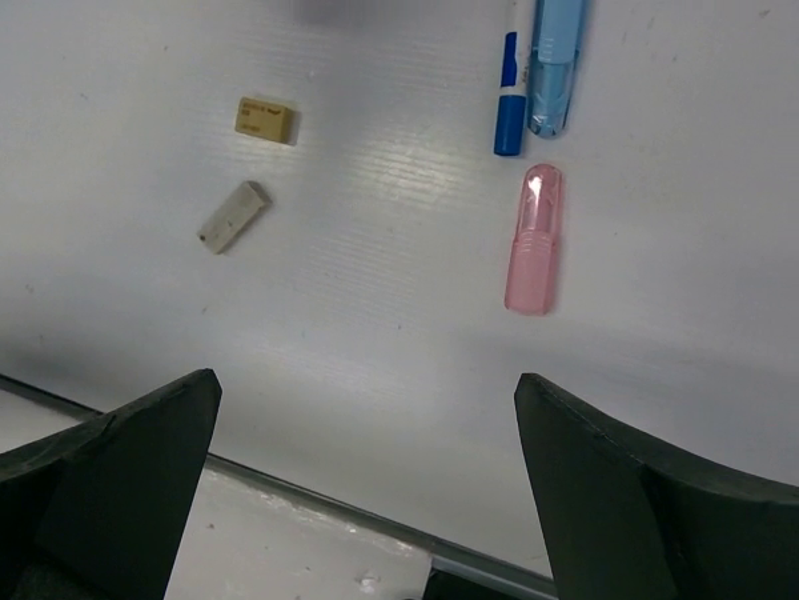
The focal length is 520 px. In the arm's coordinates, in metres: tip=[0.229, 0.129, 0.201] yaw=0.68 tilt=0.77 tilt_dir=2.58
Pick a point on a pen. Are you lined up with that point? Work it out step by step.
Pen: pixel (554, 46)
Spot straight below the gripper: (465, 303)
Offset right in the picture ≈ 0.046 m
Offset up in the picture ≈ 0.141 m
Picture right, in the arm's axes = (cos(yaw), sin(yaw)) = (cos(0.68), sin(0.68)) = (0.778, 0.629)
Picture up, in the arm's axes = (-sin(yaw), cos(yaw)) = (-0.629, 0.778)
Move = offset right * picture right + offset up * picture up = 0.046 * (0.778, 0.629) + 0.141 * (-0.629, 0.778) = (-0.053, 0.139) m
Target = tip + move = (0.229, 0.129) + (-0.053, 0.139) = (0.176, 0.268) m
Length of the move = sqrt((-0.053)^2 + 0.139^2) = 0.149 m
Lined up (within 0.02 m)? 0.149 >= 0.02, so no
